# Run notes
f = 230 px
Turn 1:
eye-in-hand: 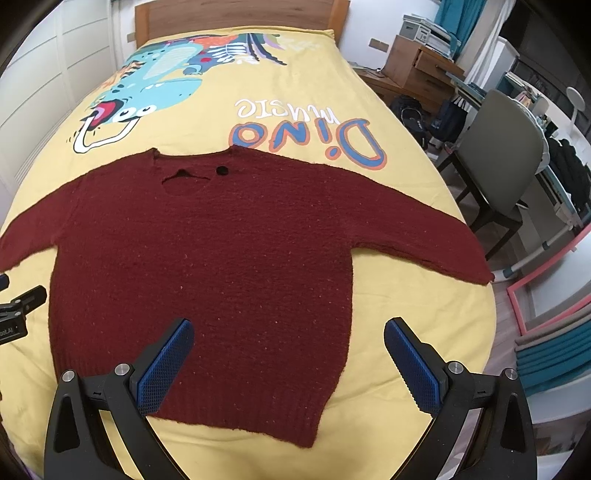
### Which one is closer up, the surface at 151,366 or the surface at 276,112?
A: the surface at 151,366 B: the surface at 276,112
A

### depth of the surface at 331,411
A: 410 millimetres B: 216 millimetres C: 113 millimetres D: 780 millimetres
B

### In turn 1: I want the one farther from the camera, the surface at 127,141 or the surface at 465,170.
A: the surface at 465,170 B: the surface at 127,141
A

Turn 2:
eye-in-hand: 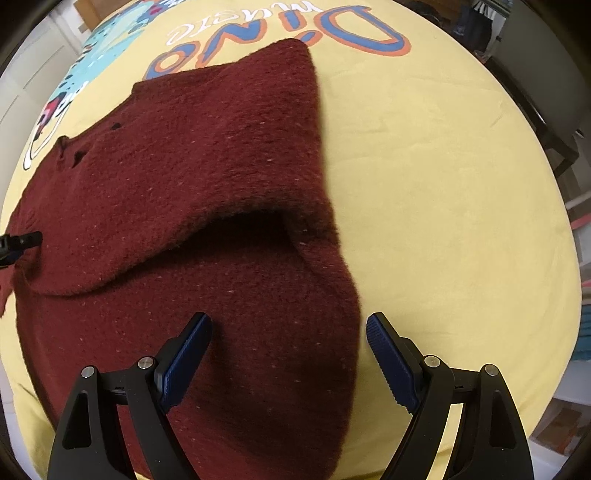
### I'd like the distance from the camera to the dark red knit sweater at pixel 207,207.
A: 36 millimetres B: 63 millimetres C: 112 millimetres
C

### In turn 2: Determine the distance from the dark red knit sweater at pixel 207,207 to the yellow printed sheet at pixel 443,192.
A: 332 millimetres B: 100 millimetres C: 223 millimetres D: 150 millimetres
D

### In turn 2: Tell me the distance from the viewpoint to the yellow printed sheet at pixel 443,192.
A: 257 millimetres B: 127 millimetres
B

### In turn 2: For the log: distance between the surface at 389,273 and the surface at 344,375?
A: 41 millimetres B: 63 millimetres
B

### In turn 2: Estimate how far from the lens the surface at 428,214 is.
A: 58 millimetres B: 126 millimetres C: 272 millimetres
B

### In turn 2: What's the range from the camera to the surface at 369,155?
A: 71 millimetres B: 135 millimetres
B

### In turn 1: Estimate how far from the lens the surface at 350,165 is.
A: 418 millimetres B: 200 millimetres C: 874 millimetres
A

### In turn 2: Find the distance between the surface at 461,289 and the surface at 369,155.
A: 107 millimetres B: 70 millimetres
A

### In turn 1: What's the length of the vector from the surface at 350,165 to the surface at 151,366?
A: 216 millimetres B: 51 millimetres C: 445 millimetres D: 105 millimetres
C

